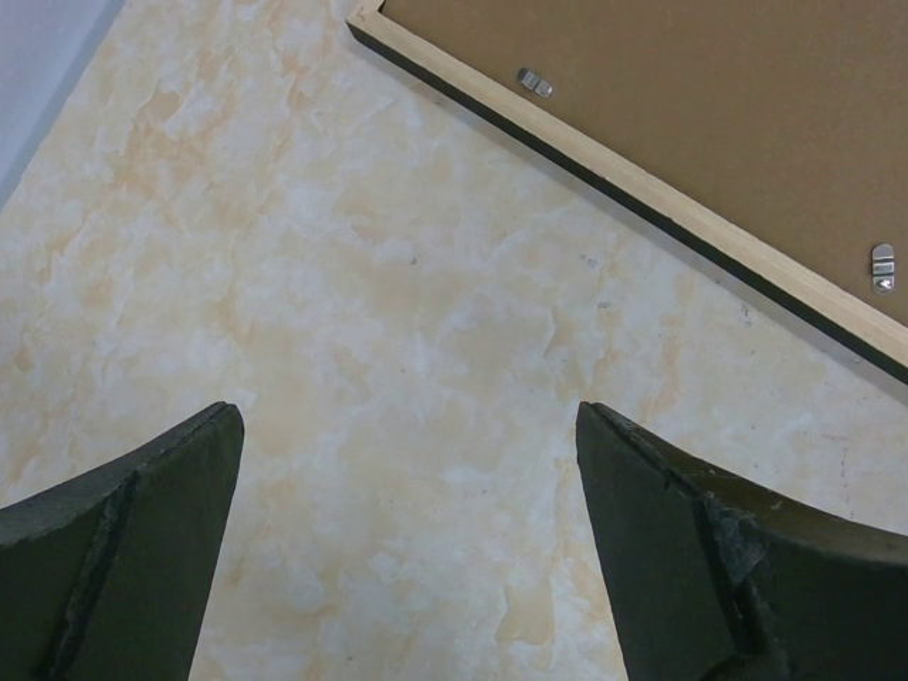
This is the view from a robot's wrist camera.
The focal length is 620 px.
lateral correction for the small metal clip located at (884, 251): right
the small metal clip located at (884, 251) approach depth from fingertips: 5 in
